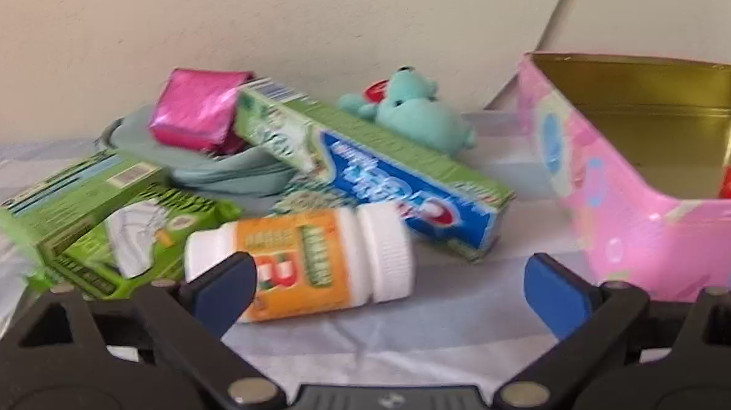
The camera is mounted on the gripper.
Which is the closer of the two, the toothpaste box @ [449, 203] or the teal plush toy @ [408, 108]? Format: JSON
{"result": "toothpaste box"}
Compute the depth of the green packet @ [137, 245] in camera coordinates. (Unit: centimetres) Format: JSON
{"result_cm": 24.2}
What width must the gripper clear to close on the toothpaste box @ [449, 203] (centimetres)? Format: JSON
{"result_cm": 4.7}
